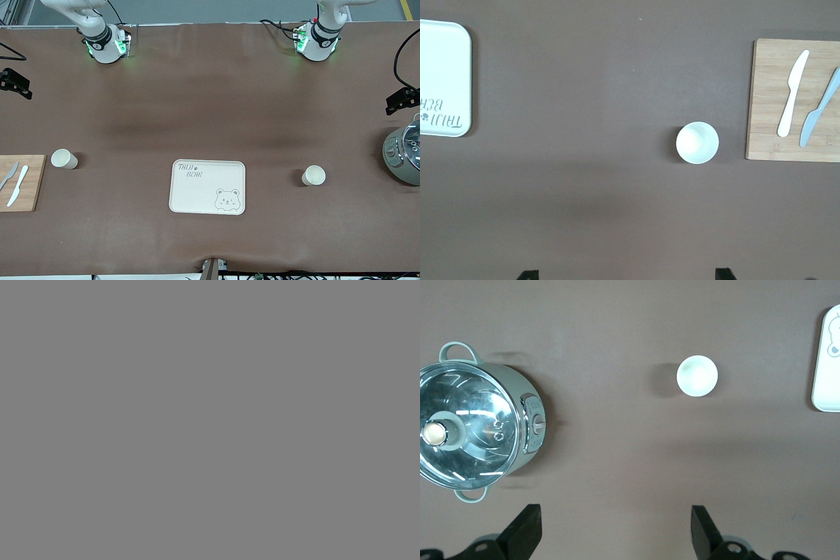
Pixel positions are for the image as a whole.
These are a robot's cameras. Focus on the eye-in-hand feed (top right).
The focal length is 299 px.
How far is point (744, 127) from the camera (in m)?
0.613
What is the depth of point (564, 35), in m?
0.582
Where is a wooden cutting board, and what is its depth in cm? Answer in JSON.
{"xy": [818, 101], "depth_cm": 59.2}
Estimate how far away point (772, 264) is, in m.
0.657
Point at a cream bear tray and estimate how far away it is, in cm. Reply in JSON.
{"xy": [434, 78], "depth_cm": 58.7}
